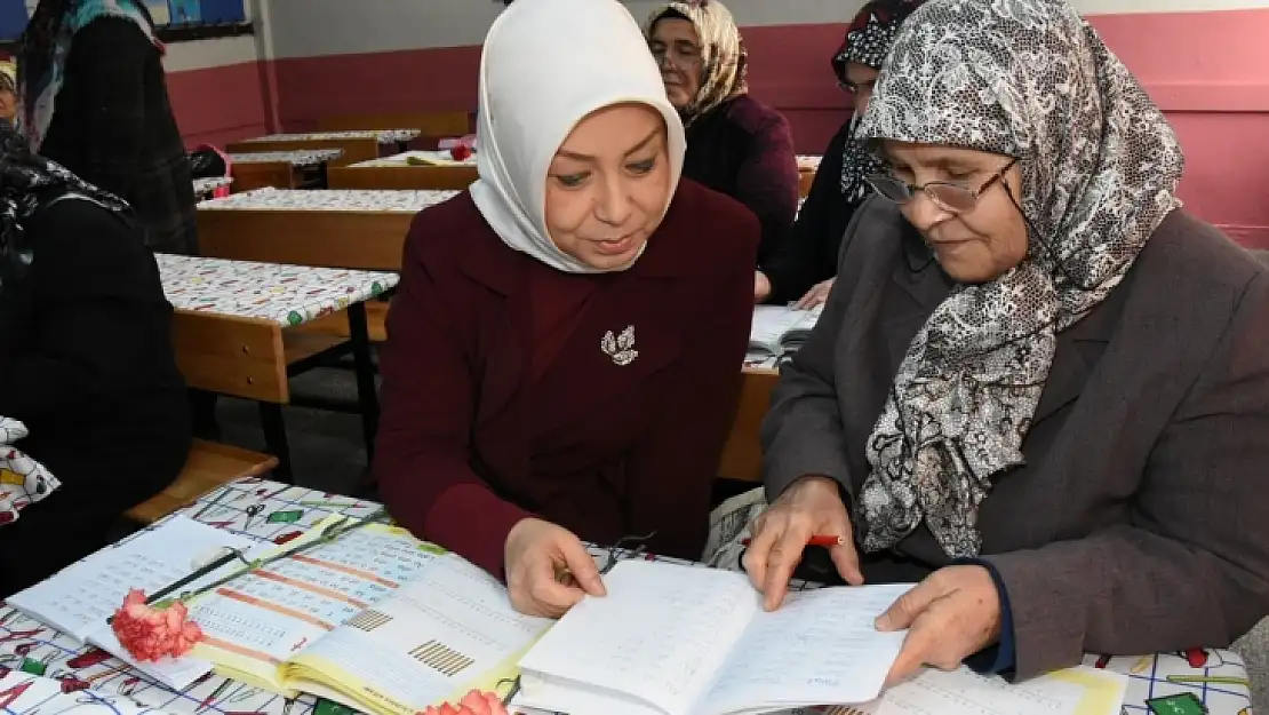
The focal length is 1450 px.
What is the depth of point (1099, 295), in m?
1.299
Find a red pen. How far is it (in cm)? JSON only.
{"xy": [812, 541], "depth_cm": 136.0}
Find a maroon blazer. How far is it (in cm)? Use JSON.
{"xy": [584, 394], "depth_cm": 157.0}
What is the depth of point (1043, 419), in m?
1.345
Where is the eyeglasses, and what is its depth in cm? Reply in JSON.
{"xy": [935, 189], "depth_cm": 130.9}
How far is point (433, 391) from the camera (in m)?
1.522
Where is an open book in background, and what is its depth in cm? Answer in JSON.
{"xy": [780, 330], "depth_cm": 212.9}
